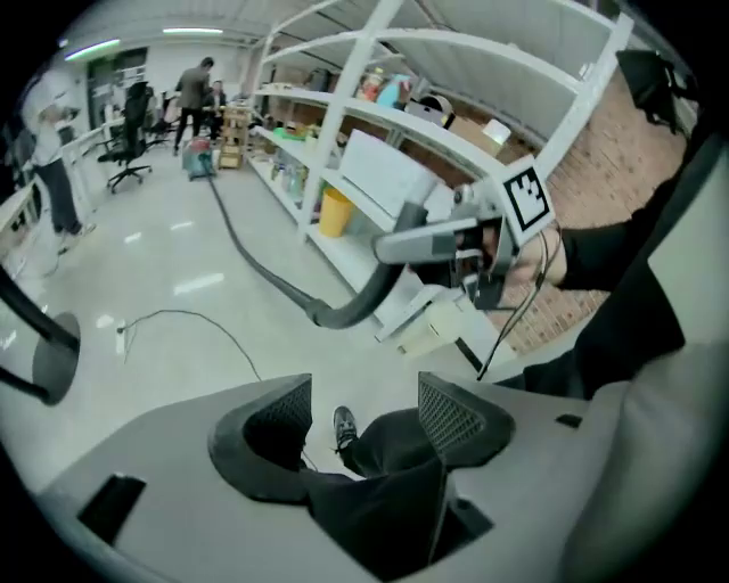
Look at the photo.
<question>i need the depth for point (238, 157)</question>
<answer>65.2 inches</answer>
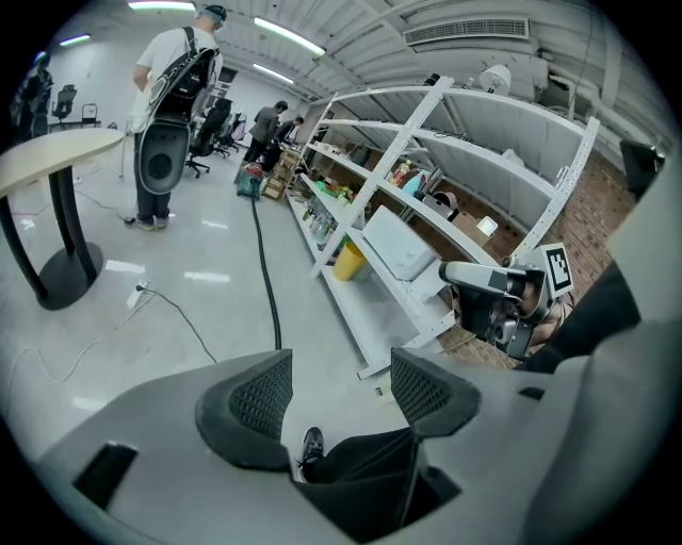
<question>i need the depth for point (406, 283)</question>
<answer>39.4 inches</answer>
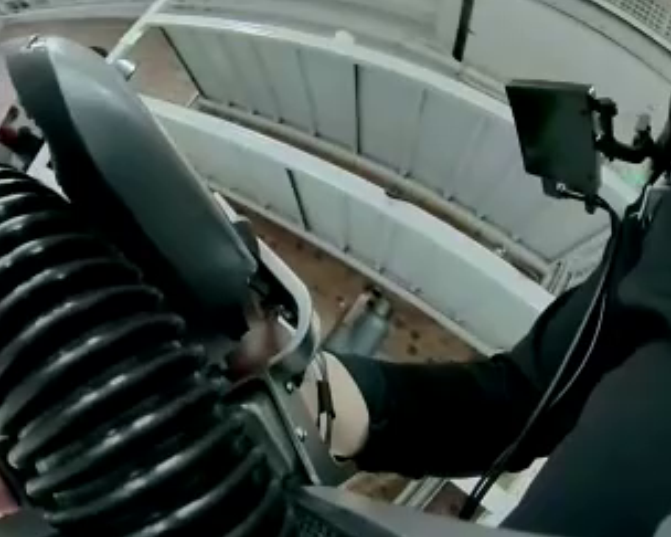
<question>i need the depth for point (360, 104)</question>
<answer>51.9 inches</answer>
